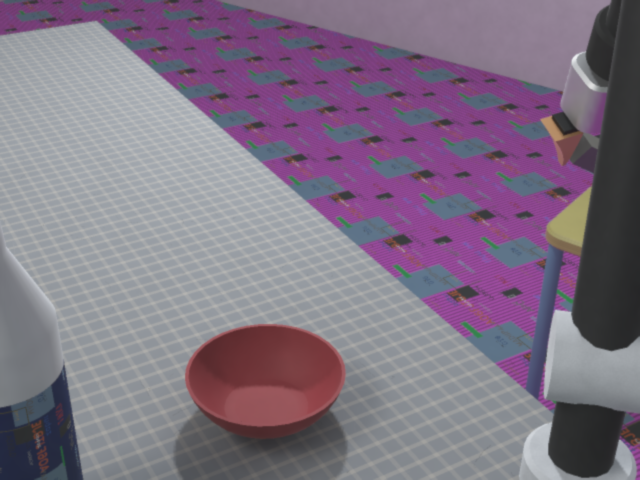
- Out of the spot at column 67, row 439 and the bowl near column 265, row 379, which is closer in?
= spot at column 67, row 439
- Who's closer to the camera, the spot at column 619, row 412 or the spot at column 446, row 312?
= spot at column 619, row 412
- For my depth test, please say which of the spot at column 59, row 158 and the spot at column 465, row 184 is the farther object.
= spot at column 465, row 184
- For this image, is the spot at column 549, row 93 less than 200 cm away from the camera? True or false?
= false
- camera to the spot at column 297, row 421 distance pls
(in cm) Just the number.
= 72.0
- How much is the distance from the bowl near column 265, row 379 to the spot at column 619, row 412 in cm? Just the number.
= 30.5
